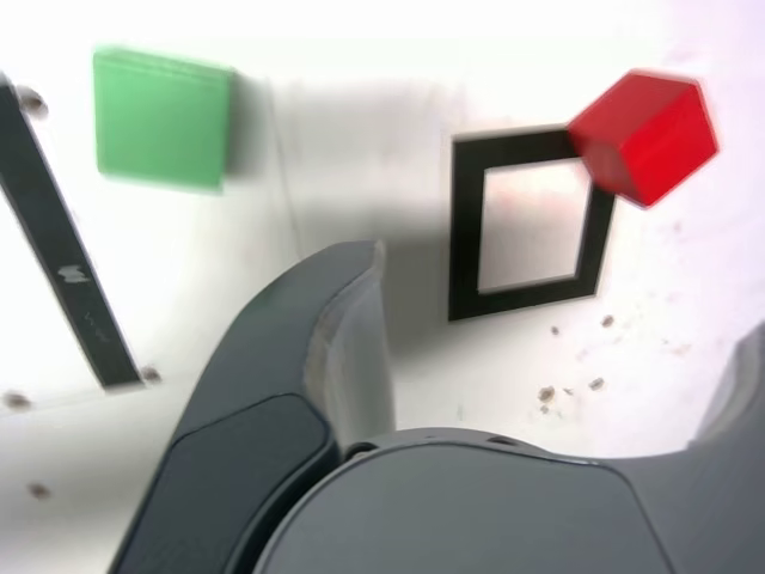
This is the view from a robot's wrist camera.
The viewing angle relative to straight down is 33°.
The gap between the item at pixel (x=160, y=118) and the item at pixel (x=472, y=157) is 4.0 inches.
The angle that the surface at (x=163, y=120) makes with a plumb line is 89°.
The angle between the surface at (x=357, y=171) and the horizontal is 0°.
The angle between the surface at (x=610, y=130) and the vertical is 3°.
